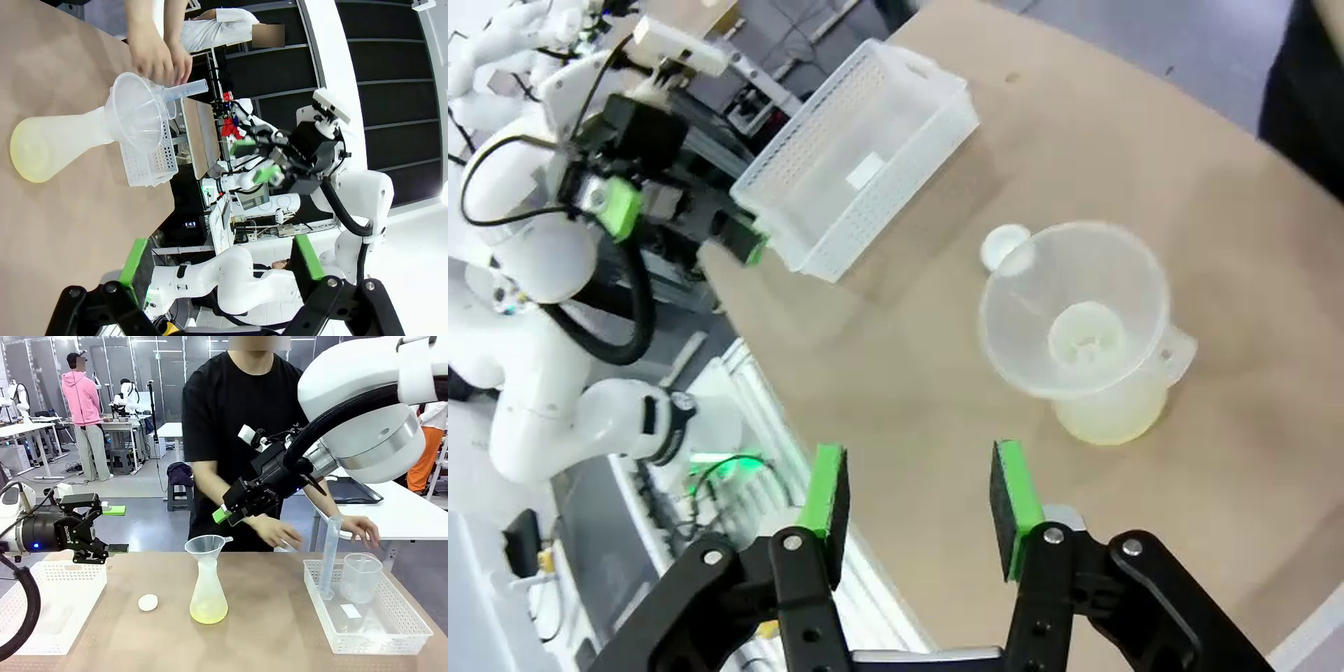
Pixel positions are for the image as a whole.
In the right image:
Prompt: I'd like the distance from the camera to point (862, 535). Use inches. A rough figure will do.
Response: 20 in

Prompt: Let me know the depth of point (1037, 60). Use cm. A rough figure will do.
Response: 56 cm

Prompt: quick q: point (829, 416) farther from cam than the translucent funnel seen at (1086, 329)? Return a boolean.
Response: true

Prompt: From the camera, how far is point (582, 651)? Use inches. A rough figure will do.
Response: 32 in

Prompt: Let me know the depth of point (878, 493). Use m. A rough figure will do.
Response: 0.51 m

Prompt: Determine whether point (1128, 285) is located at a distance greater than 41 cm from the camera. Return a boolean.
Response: false

